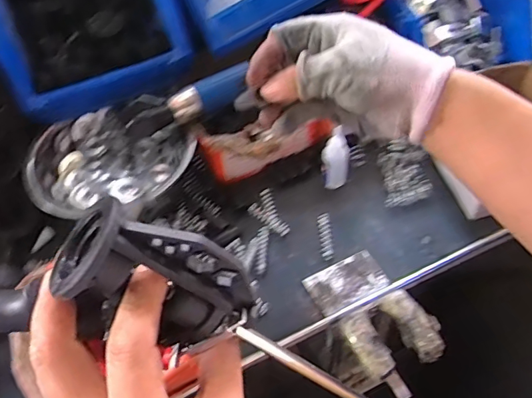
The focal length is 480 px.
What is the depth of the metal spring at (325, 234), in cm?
52.1
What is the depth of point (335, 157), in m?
0.525
